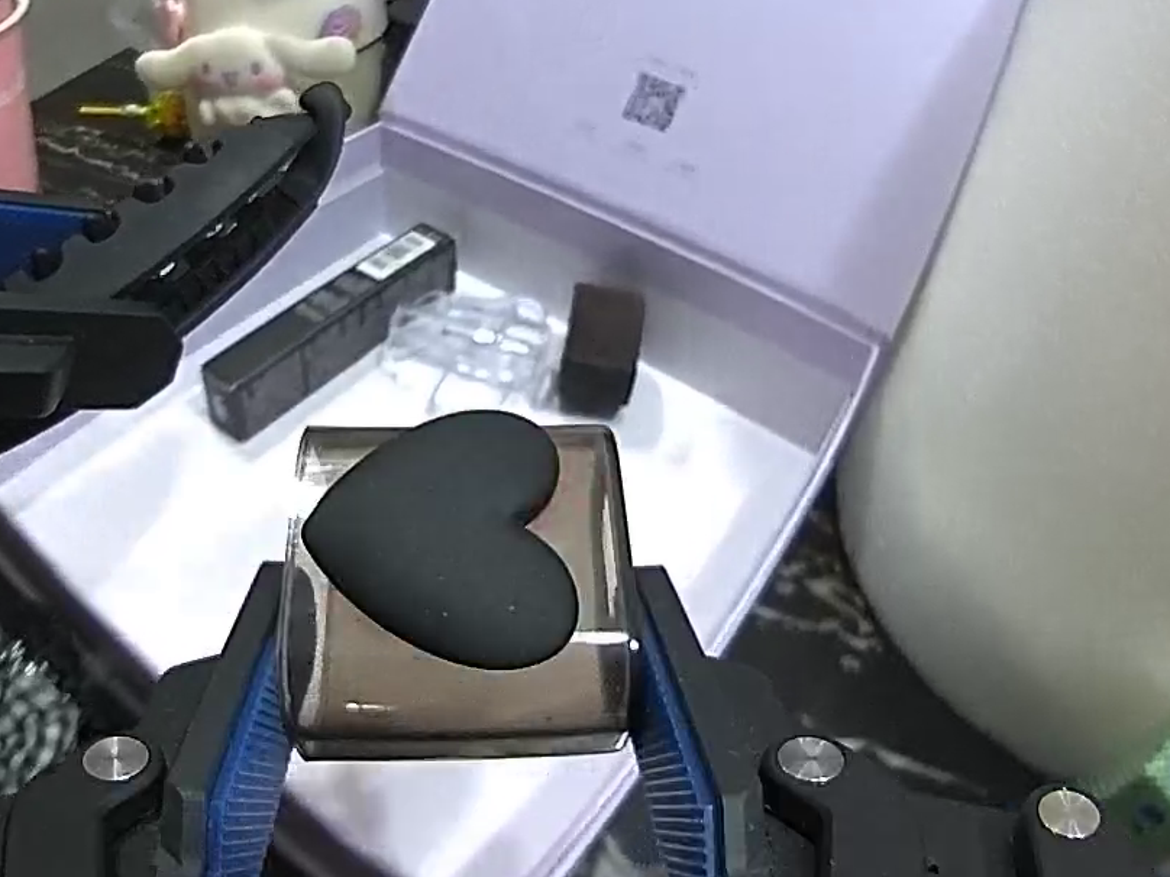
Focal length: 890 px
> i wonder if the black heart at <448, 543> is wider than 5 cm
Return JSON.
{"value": false}
